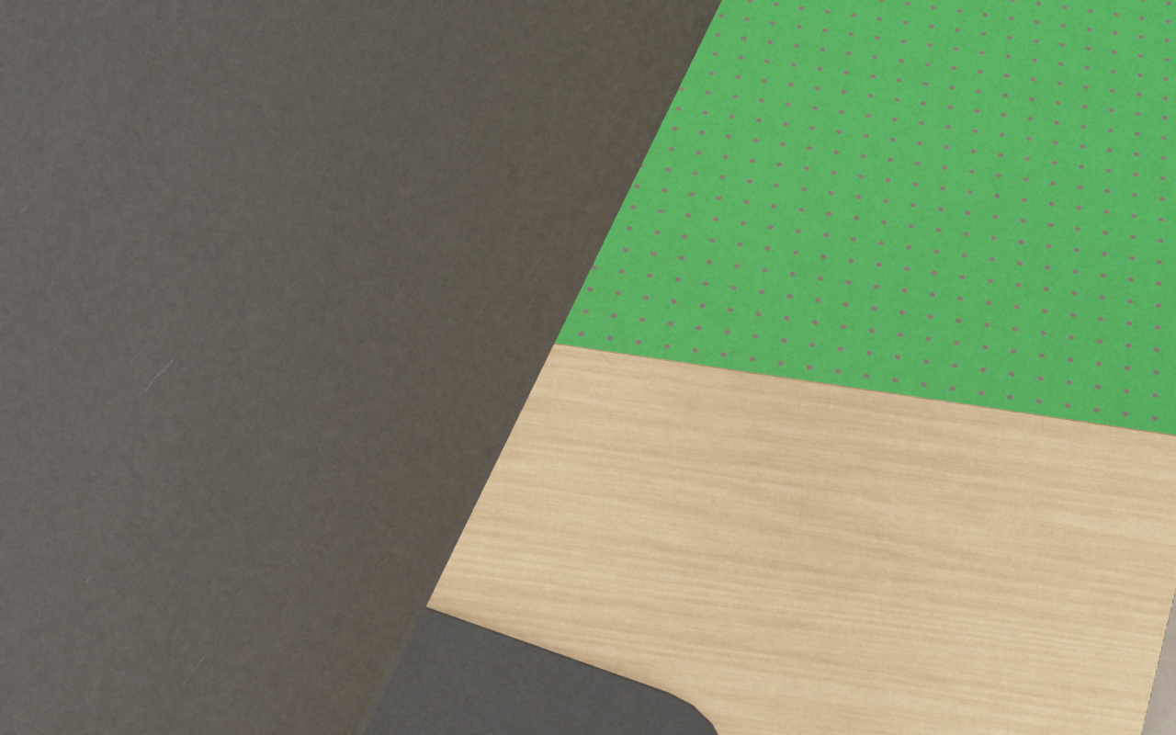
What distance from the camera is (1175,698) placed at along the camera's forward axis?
31.8 centimetres

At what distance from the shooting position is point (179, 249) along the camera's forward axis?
45.5 cm

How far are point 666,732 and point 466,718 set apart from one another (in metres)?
0.06

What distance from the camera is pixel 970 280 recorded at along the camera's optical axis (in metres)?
1.85

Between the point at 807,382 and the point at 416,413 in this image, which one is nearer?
the point at 416,413

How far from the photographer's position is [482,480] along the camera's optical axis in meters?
0.75

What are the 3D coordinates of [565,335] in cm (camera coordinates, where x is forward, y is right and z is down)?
(180.3, -1.4, -2.0)

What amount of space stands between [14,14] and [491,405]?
36.9 cm

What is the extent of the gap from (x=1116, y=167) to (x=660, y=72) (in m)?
1.16

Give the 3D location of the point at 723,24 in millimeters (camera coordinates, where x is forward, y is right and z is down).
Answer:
(1969, 93, -237)

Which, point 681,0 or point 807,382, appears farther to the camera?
point 807,382

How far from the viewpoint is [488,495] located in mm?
862

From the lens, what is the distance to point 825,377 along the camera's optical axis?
1.79 m

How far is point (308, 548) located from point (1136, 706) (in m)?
0.33

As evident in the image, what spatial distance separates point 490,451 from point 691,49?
6.32 inches

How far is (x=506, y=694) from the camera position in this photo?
0.81 m

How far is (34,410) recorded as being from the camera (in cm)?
41.6

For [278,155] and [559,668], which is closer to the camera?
[278,155]

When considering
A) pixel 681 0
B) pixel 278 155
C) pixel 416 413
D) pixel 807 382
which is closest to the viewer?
pixel 278 155

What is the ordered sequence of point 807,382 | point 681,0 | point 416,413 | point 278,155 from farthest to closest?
1. point 807,382
2. point 681,0
3. point 416,413
4. point 278,155

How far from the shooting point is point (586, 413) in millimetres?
882

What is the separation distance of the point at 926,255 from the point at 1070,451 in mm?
981

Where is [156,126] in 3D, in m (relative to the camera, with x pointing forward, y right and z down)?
(0.427, -0.064, -0.036)
